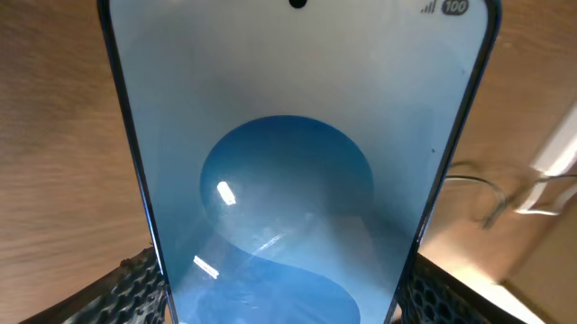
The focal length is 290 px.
Tell me the gap between the fingertips and the phone at [295, 98].
2 in
